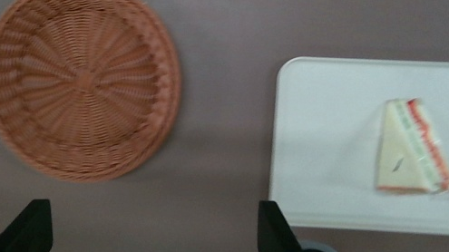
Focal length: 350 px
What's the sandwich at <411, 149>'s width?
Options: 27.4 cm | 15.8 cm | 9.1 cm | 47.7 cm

9.1 cm

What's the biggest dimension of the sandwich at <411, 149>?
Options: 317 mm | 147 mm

147 mm

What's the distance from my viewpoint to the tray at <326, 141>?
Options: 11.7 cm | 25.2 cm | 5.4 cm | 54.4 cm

54.4 cm

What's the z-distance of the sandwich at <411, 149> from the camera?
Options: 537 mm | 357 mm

537 mm

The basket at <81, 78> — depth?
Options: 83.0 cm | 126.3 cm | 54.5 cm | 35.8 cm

54.5 cm

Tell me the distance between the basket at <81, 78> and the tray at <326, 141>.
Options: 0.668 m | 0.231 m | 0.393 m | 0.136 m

0.393 m

